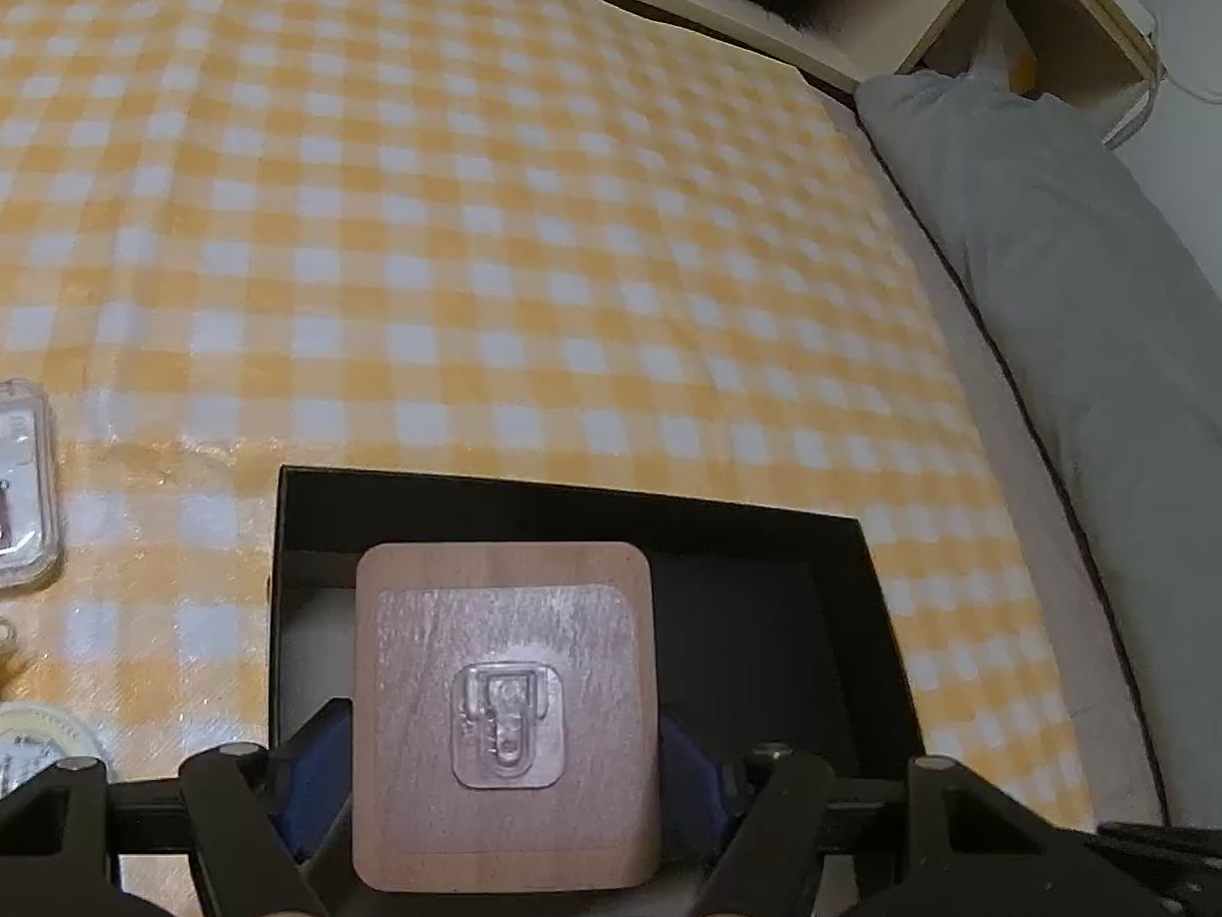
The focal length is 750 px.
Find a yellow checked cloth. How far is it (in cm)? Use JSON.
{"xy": [267, 194], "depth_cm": 29.3}
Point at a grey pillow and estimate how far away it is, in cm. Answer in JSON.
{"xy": [1015, 230], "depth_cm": 45.9}
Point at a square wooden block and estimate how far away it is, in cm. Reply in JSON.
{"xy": [505, 685], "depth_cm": 12.5}
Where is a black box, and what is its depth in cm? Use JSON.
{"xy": [771, 622], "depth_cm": 23.9}
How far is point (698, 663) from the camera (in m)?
0.223
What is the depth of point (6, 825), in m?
0.073
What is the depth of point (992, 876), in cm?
6.1
